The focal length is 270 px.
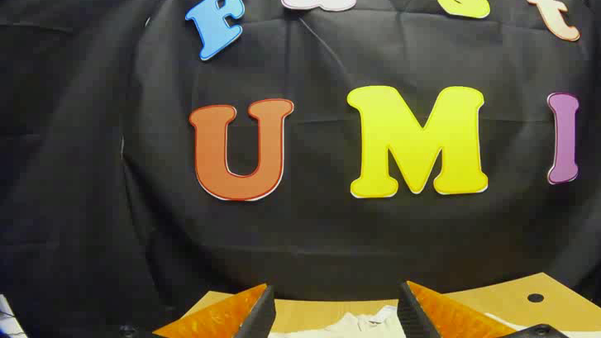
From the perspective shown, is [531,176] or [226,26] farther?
[226,26]

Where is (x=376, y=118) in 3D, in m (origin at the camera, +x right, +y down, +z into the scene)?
(0.176, -0.137, 0.593)

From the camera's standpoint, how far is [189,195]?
71.6 centimetres

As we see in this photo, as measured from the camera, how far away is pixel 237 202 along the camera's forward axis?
0.687 meters

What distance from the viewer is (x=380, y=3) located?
24.13 inches

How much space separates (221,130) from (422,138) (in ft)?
1.722

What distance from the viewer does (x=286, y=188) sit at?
0.658 meters

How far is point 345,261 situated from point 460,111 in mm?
518

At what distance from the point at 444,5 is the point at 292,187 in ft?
2.484

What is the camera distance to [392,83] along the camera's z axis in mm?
591

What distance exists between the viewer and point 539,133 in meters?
0.492

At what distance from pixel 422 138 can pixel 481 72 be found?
0.942ft

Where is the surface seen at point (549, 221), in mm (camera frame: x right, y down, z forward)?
(700, 167, 488)

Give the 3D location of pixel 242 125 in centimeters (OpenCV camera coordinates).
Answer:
(-15.8, -13.3, 69.4)

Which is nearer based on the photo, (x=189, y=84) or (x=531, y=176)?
(x=531, y=176)

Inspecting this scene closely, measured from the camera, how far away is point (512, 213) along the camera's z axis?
51.6 cm

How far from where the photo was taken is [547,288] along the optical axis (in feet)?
1.387

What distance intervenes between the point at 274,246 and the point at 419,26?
0.796 m

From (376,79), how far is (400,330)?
2.244 ft

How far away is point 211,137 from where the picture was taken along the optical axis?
2.342 ft
